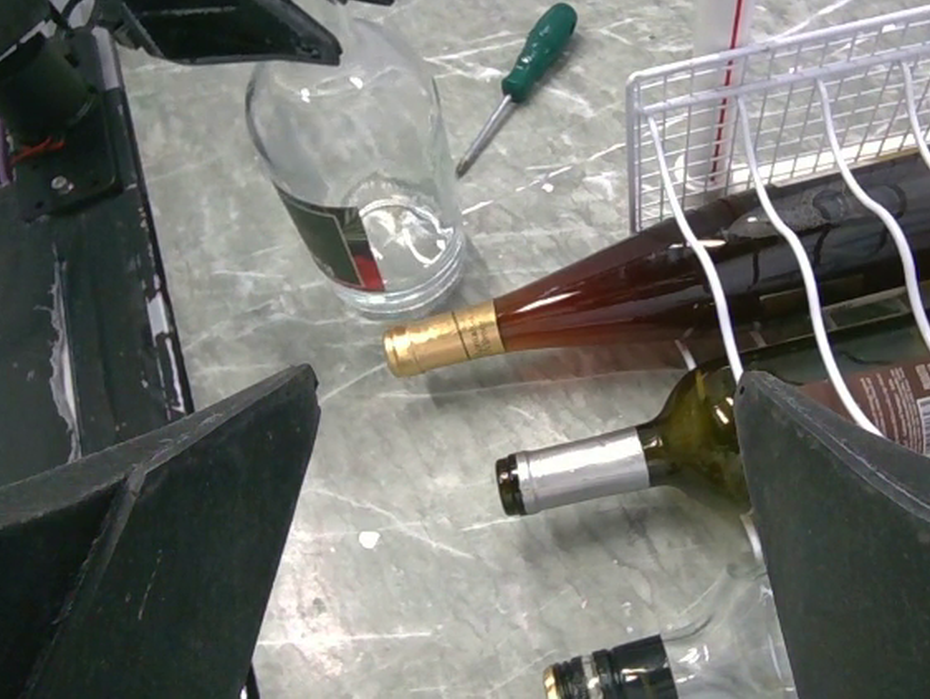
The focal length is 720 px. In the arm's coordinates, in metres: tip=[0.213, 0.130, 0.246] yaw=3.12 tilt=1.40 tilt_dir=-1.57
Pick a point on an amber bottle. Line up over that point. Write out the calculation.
Amber bottle: at (664, 277)
Going straight down, the gripper lands at: (583, 582)
Error right in the image ≈ 0.046 m
Error up in the image ≈ 0.135 m
Image right, in the arm's axes = (cos(yaw), sin(yaw)) = (cos(3.12), sin(3.12)) = (-1.000, 0.022)
Image up, in the arm's axes = (-sin(yaw), cos(yaw)) = (-0.022, -1.000)
Move = error right × image right + error up × image up = 0.046 × (-1.000, 0.022) + 0.135 × (-0.022, -1.000) = (-0.049, -0.134) m
New position = tip + move = (0.213, 0.130) + (-0.049, -0.134) = (0.164, -0.004) m
Length of the move = √((-0.049)² + (-0.134)²) = 0.143 m
Lined up before the move (within 0.02 m)? 0.143 ≥ 0.02, so no
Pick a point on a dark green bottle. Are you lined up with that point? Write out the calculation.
Dark green bottle: at (861, 376)
Going straight down, the gripper lands at: (583, 582)
Error right in the image ≈ 0.126 m
Error up in the image ≈ 0.070 m
Image right, in the arm's axes = (cos(yaw), sin(yaw)) = (cos(3.12), sin(3.12)) = (-1.000, 0.022)
Image up, in the arm's axes = (-sin(yaw), cos(yaw)) = (-0.022, -1.000)
Move = error right × image right + error up × image up = 0.126 × (-1.000, 0.022) + 0.070 × (-0.022, -1.000) = (-0.128, -0.067) m
New position = tip + move = (0.213, 0.130) + (-0.128, -0.067) = (0.085, 0.063) m
Length of the move = √((-0.128)² + (-0.067)²) = 0.144 m
Lined up (within 0.02 m)? 0.144 ≥ 0.02, so no
